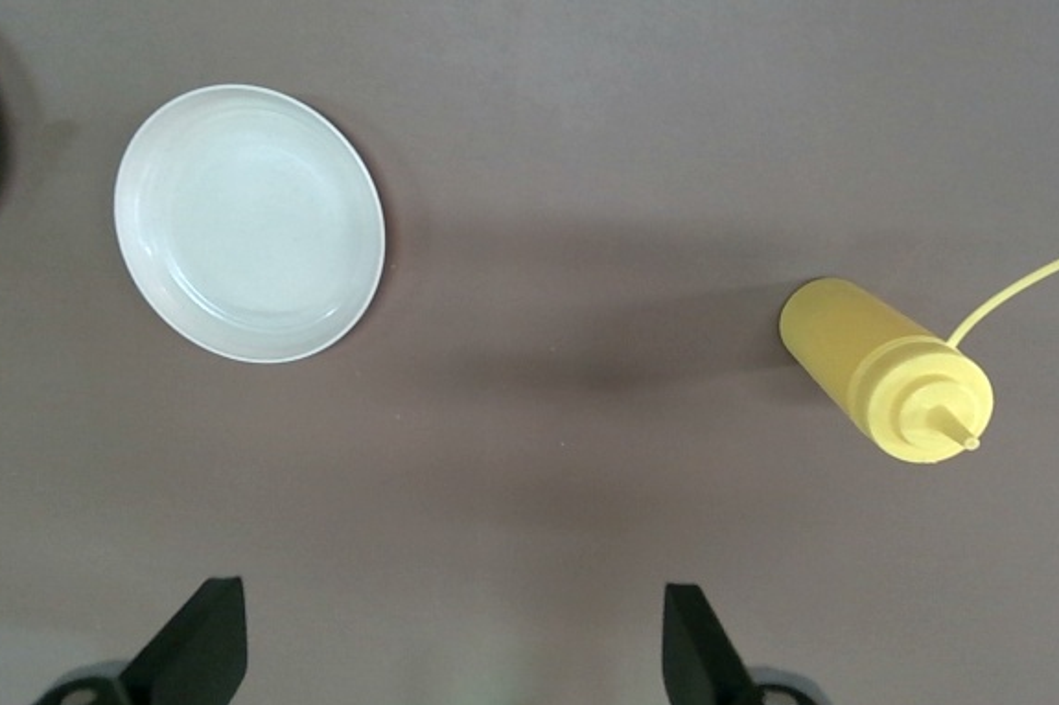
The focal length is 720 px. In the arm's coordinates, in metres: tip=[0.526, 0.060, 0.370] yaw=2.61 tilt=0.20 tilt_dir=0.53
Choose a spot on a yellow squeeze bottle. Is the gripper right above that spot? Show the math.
Yellow squeeze bottle: pixel (905, 385)
Going straight down, the gripper lands at: (536, 278)
Error right in the image ≈ 0.197 m
Error up in the image ≈ -0.025 m
Image right, in the arm's axes = (cos(yaw), sin(yaw)) = (cos(2.61), sin(2.61)) = (-0.862, 0.507)
Image up, in the arm's axes = (-sin(yaw), cos(yaw)) = (-0.507, -0.862)
Move = error right × image right + error up × image up = 0.197 × (-0.862, 0.507) + (-0.025) × (-0.507, -0.862) = (-0.157, 0.121) m
Goal = tip + move = (0.526, 0.060) + (-0.157, 0.121) = (0.369, 0.181) m
Distance to move = √((-0.157)² + 0.121²) = 0.198 m
Lined up (within 0.02 m)? 0.198 ≥ 0.02, so no
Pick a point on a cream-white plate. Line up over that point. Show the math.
Cream-white plate: pixel (247, 205)
Going straight down, the gripper lands at: (536, 278)
Error right in the image ≈ -0.213 m
Error up in the image ≈ 0.054 m
Image right, in the arm's axes = (cos(yaw), sin(yaw)) = (cos(2.61), sin(2.61)) = (-0.862, 0.507)
Image up, in the arm's axes = (-sin(yaw), cos(yaw)) = (-0.507, -0.862)
Move = error right × image right + error up × image up = -0.213 × (-0.862, 0.507) + 0.054 × (-0.507, -0.862) = (0.156, -0.155) m
Goal = tip + move = (0.526, 0.060) + (0.156, -0.155) = (0.682, -0.095) m
Distance to move = √(0.156² + (-0.155)²) = 0.220 m
Already lined up (within 0.02 m)? 0.220 ≥ 0.02, so no
